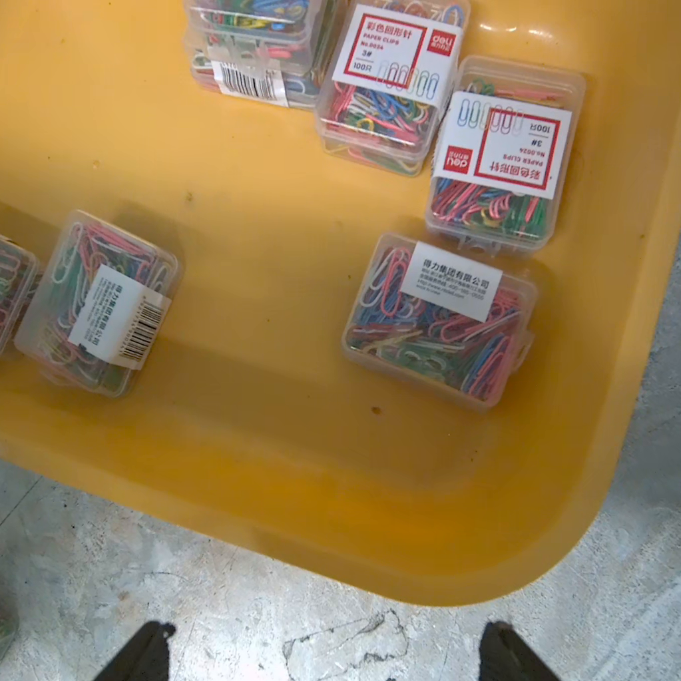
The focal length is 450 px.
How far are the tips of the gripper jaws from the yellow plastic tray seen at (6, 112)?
About 295 mm straight-line.
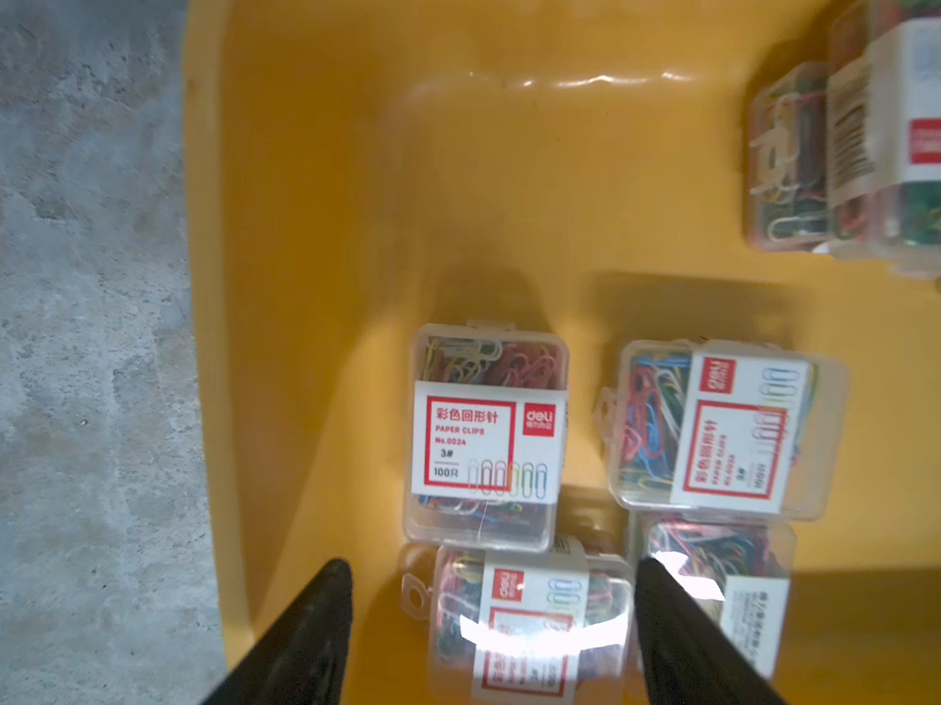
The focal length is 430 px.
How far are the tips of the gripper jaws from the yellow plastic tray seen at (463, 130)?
About 130 mm straight-line.
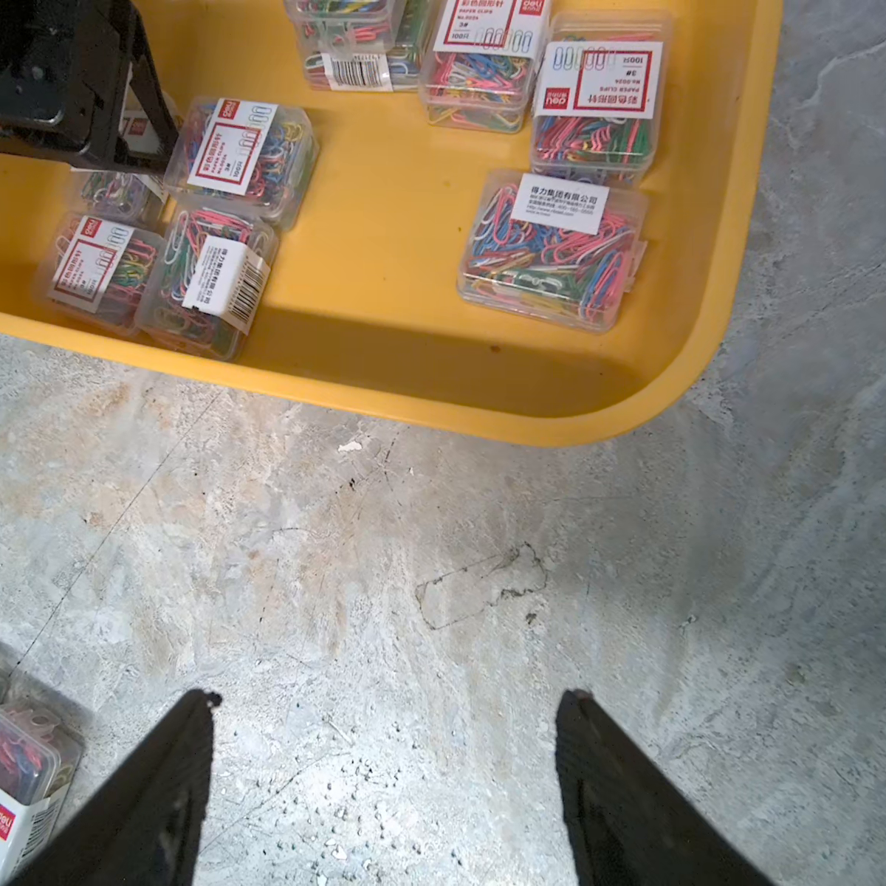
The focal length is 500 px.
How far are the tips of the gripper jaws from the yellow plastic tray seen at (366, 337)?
About 180 mm straight-line.
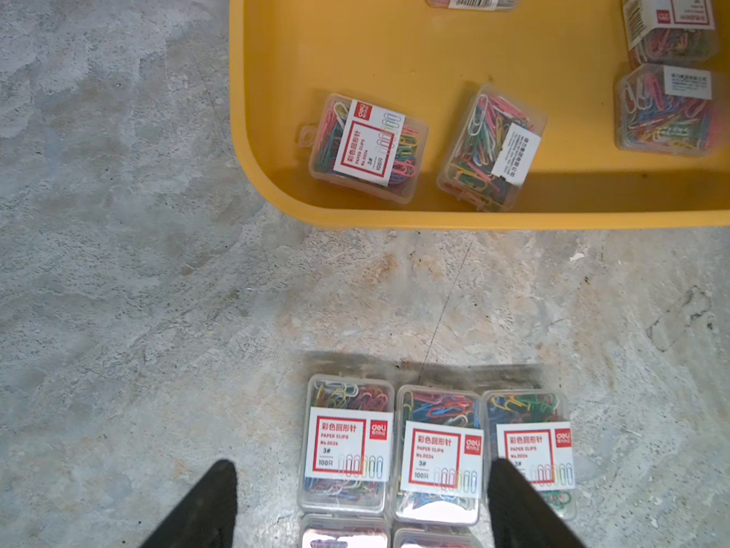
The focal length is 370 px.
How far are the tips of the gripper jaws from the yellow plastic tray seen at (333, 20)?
About 281 mm straight-line.
